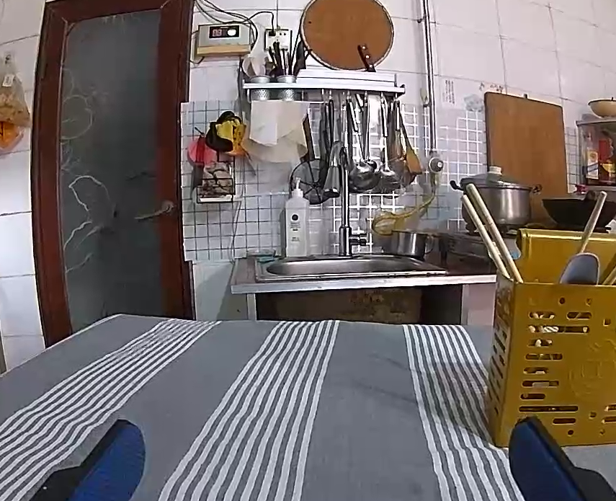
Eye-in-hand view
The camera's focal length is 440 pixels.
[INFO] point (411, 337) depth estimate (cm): 55.3
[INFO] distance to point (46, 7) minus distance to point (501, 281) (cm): 109.1
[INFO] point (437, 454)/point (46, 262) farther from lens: point (46, 262)
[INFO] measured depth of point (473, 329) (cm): 57.9
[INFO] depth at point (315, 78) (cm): 152.9
